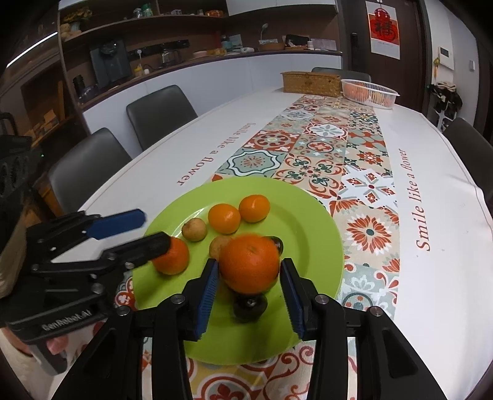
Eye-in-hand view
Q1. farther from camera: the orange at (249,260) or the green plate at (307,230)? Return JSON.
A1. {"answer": "green plate"}

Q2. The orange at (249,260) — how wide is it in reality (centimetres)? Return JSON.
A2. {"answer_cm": 3.7}

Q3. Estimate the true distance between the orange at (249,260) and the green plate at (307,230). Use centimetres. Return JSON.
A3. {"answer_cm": 10.3}

